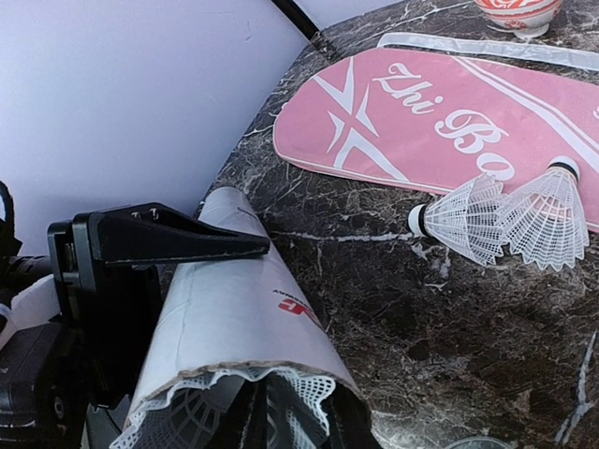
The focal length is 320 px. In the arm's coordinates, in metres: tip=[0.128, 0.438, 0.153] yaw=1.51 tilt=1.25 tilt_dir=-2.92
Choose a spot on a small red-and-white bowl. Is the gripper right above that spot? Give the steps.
Small red-and-white bowl: at (527, 18)
Going straight down, the gripper lands at: (292, 388)
Offset right in the picture ≈ 0.236 m
Offset up in the picture ≈ 0.287 m
Picture right, in the arm's axes = (cos(yaw), sin(yaw)) = (cos(1.51), sin(1.51)) = (0.061, 0.998)
Picture up, in the arm's axes = (-sin(yaw), cos(yaw)) = (-0.998, 0.061)
Move = offset right × picture right + offset up × picture up = 0.236 × (0.061, 0.998) + 0.287 × (-0.998, 0.061) = (-0.272, 0.253) m
Goal = tip + move = (0.128, 0.438) + (-0.272, 0.253) = (-0.144, 0.691) m
Length of the move = √((-0.272)² + 0.253²) = 0.371 m
Lined up (within 0.02 m)? 0.371 ≥ 0.02, so no
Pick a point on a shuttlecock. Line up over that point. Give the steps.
Shuttlecock: at (460, 220)
Going straight down, the gripper lands at: (292, 388)
Offset right in the picture ≈ 0.061 m
Offset up in the picture ≈ 0.099 m
Picture right, in the arm's axes = (cos(yaw), sin(yaw)) = (cos(1.51), sin(1.51)) = (0.061, 0.998)
Picture up, in the arm's axes = (-sin(yaw), cos(yaw)) = (-0.998, 0.061)
Move = offset right × picture right + offset up × picture up = 0.061 × (0.061, 0.998) + 0.099 × (-0.998, 0.061) = (-0.095, 0.067) m
Goal = tip + move = (0.128, 0.438) + (-0.095, 0.067) = (0.033, 0.505) m
Length of the move = √((-0.095)² + 0.067²) = 0.116 m
Lined up to begin with (within 0.02 m)? 0.116 ≥ 0.02, so no
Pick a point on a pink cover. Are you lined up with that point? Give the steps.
Pink cover: at (418, 121)
Going straight down, the gripper lands at: (292, 388)
Offset right in the picture ≈ 0.064 m
Offset up in the picture ≈ 0.266 m
Picture right, in the arm's axes = (cos(yaw), sin(yaw)) = (cos(1.51), sin(1.51)) = (0.061, 0.998)
Picture up, in the arm's axes = (-sin(yaw), cos(yaw)) = (-0.998, 0.061)
Move = offset right × picture right + offset up × picture up = 0.064 × (0.061, 0.998) + 0.266 × (-0.998, 0.061) = (-0.262, 0.080) m
Goal = tip + move = (0.128, 0.438) + (-0.262, 0.080) = (-0.134, 0.518) m
Length of the move = √((-0.262)² + 0.080²) = 0.274 m
Lined up (within 0.02 m)? 0.274 ≥ 0.02, so no
